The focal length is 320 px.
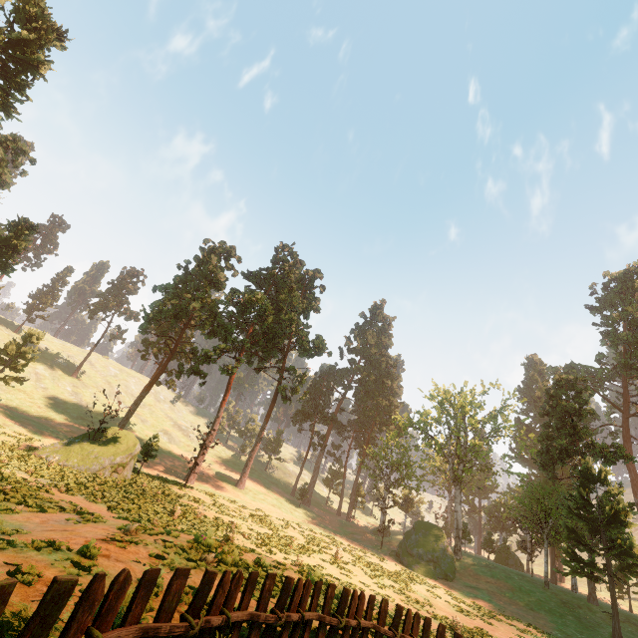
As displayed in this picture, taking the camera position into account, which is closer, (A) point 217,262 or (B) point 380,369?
(A) point 217,262

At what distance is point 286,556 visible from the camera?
20328 mm

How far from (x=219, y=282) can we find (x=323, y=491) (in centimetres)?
5335

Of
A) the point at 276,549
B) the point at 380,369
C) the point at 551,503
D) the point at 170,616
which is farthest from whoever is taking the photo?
the point at 380,369

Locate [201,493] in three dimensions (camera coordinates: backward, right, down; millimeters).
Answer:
(-31422, -11538, 17233)

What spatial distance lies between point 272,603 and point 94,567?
5268mm

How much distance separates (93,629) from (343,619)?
6857mm

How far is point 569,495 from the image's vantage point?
32719mm

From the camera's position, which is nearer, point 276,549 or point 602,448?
point 276,549

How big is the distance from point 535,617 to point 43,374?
7193 cm

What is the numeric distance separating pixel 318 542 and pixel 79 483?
19287mm

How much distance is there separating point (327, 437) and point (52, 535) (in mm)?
55615

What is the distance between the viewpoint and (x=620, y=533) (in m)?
30.0

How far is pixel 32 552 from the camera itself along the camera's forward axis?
5.81 m

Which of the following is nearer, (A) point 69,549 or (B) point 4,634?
(B) point 4,634

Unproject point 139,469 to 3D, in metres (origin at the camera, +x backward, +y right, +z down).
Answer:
(-33.31, -18.79, 15.67)

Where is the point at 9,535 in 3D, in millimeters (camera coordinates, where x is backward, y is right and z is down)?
(-7480, -7258, 5084)

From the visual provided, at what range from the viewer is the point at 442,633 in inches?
392

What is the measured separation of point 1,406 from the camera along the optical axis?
37531mm

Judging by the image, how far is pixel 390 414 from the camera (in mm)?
57656

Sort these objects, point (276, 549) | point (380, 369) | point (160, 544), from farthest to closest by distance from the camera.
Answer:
point (380, 369) → point (276, 549) → point (160, 544)

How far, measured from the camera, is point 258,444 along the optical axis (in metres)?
46.5

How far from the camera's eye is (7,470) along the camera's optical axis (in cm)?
1708
